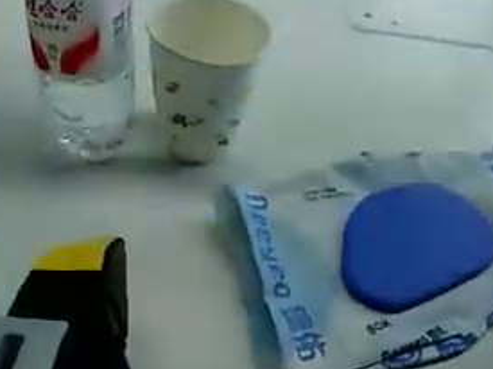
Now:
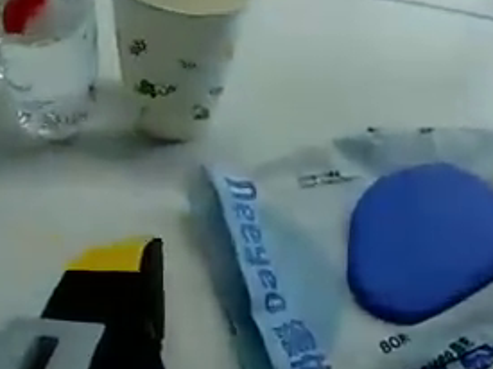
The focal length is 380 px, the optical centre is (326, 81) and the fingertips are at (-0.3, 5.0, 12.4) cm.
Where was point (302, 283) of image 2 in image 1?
[303, 277]
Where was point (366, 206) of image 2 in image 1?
[357, 217]
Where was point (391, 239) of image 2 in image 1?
[378, 243]
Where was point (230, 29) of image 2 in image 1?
[247, 75]
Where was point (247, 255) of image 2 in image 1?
[261, 253]
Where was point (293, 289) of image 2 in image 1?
[296, 281]
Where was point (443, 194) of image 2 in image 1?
[426, 207]
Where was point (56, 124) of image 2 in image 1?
[97, 148]
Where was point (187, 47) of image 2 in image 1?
[213, 89]
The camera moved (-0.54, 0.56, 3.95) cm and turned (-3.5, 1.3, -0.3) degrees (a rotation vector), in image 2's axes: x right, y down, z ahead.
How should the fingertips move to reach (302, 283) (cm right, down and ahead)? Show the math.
Match in image 1: (303, 277)
Lens distortion: noticeable, but triangulation still works here
Corrected for the turn = (303, 277) rotated by (3.5, -1.3, 0.3) degrees = (294, 249)
Disparity in y = 249 - 283 = -34 px
Pixels from centre = 249 - 81 = 168 px
Depth = (focal length * move down - pixels from centre * move ahead) / disparity = (380 * 0.56 - 168 * 3.95) / (-34) = (212.8 - 663.6) / (-34) = -450.8 / (-34) = 13.3 cm
Right of the camera ≈ -0.9 cm
Down from the camera ≈ 7.9 cm
From the fingertips = (right, down, depth) - fingertips = (-0.9, 7.9, 13.3) - (-0.3, 5.0, 12.4) = (-0.6, 2.9, 0.9) cm
Would closing now pinch that exact spot? no
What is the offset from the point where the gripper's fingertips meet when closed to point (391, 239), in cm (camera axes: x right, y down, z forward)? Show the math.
Match in image 1: (378, 243)
Lens distortion: noticeable, but triangulation still works here
Corrected for the turn = (378, 243) rotated by (3.5, -1.3, 0.3) degrees = (367, 216)
Disparity in x = 367 - 391 = -24 px
Pixels from centre = 367 - 326 = 41 px
Depth = (focal length * move right - pixels from centre * move ahead) / disparity = (380 * (-0.54) - 41 * 3.95) / (-24) = (-205.2 - 161.95) / (-24) = -367.15 / (-24) = 15.3 cm
Right of the camera ≈ 2.8 cm
Down from the camera ≈ 6.8 cm
From the fingertips = (right, down, depth) - fingertips = (2.8, 6.8, 15.3) - (-0.3, 5.0, 12.4) = (3.1, 1.8, 2.9) cm
Would closing now pinch that exact spot? no
